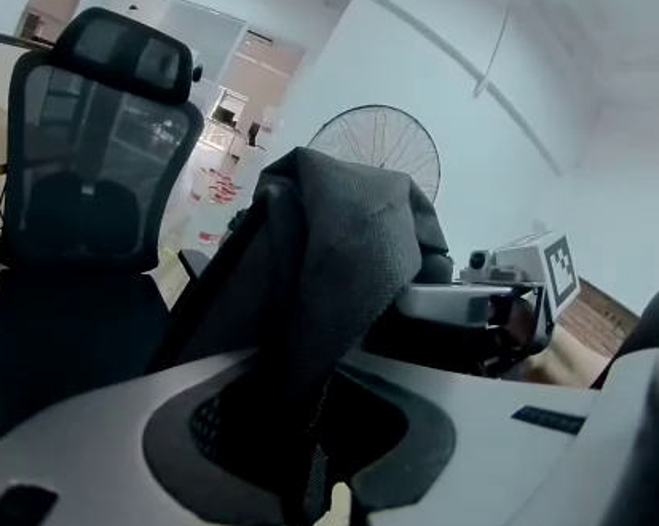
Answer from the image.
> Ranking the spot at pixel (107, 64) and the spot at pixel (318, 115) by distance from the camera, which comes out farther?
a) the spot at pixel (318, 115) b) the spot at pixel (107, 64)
a)
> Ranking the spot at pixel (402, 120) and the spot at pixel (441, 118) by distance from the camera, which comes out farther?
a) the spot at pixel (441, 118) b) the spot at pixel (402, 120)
a)
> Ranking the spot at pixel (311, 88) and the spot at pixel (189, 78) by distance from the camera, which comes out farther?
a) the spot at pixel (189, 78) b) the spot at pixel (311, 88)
b)
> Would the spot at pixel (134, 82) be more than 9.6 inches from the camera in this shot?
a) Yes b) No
a)
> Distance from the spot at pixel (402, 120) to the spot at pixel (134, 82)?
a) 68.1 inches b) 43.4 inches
b)
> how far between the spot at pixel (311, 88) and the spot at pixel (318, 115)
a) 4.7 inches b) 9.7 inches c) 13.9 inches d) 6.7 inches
d)
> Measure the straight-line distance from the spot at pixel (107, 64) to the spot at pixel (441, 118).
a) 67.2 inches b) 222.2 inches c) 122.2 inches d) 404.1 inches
a)
